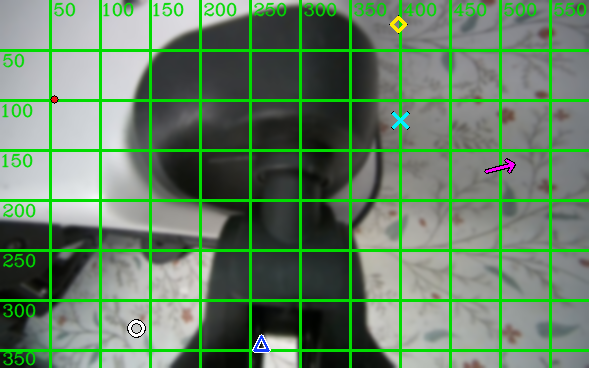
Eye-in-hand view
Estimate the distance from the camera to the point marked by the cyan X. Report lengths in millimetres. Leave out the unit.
262

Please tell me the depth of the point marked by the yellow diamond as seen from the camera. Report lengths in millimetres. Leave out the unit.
290

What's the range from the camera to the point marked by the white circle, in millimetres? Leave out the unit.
303

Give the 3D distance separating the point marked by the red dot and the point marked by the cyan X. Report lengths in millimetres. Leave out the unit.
304

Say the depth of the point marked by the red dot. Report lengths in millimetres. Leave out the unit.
85

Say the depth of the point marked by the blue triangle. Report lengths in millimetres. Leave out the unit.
62

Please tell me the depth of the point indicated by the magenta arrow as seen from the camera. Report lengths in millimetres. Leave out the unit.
221

